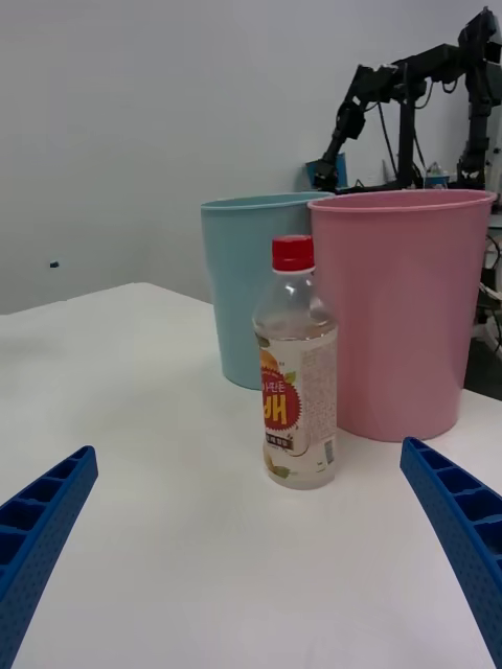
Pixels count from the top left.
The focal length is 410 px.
Input: Could you tell me the width of the bottle at x=294, y=366? Tell me briefly.
Output: I'd say 5.9 cm.
Input: Depth reading at the bottle at x=294, y=366? Tell me briefly.
Output: It's 30.6 cm away.
